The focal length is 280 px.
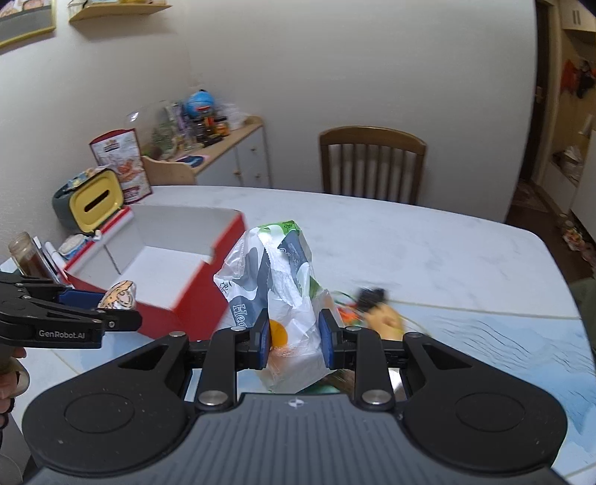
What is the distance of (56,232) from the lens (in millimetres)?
623

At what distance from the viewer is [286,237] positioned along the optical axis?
0.165 metres

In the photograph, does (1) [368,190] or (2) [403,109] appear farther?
(1) [368,190]

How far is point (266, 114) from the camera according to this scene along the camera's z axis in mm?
1201

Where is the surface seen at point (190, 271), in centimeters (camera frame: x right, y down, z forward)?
(-19.6, 4.2, 49.5)

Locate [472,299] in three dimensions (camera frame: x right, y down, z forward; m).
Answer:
(0.294, 0.083, 0.390)

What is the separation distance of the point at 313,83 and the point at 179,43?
2.212 ft

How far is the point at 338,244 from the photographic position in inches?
20.61

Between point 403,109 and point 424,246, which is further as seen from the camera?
point 403,109

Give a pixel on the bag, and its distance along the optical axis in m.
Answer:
(276, 295), 0.134 m

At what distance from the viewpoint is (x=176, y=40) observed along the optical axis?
36.79 inches

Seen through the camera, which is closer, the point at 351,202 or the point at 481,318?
the point at 481,318

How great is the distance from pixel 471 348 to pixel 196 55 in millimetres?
1503

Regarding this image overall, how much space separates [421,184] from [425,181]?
25 millimetres

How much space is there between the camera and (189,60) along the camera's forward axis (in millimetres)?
1071

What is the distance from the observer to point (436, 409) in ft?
0.158

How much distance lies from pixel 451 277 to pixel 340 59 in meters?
0.994

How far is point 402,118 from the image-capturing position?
104.7 cm
